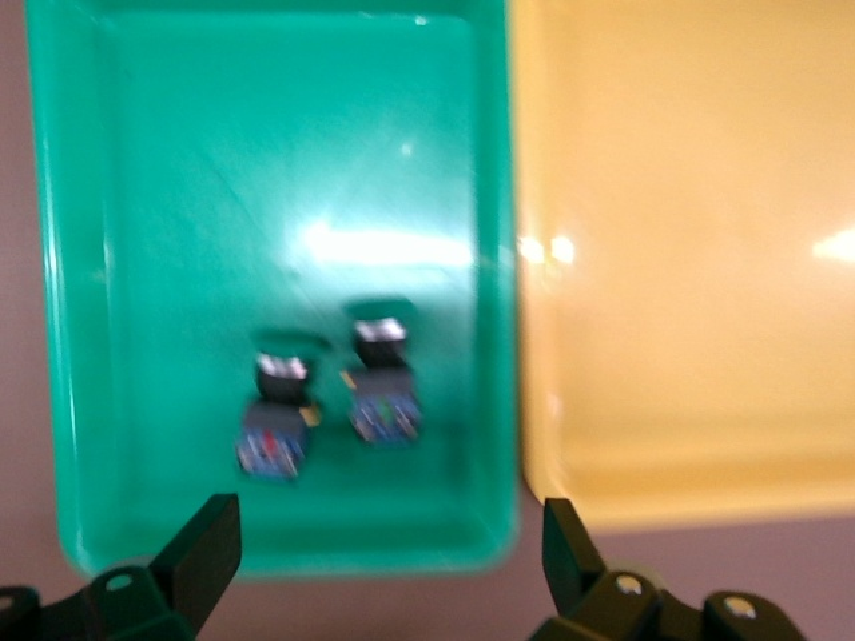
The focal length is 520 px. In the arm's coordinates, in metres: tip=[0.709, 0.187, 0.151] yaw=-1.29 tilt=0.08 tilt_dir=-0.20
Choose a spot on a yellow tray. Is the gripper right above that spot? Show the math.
Yellow tray: at (695, 266)
Spot straight below the gripper: (401, 422)
Error right in the image: about 0.179 m
Error up in the image: about 0.085 m
Image right, in the arm's axes = (cos(yaw), sin(yaw)) = (cos(-1.29), sin(-1.29)) = (0.277, -0.961)
Image up, in the arm's axes = (-sin(yaw), cos(yaw)) = (0.961, 0.277)
Move = error right * image right + error up * image up = 0.179 * (0.277, -0.961) + 0.085 * (0.961, 0.277) = (0.131, -0.148) m
Target = tip + move = (0.709, 0.187) + (0.131, -0.148) = (0.840, 0.039) m
Length of the move = sqrt(0.131^2 + (-0.148)^2) = 0.198 m
Lined up (within 0.02 m)? 0.198 >= 0.02, so no
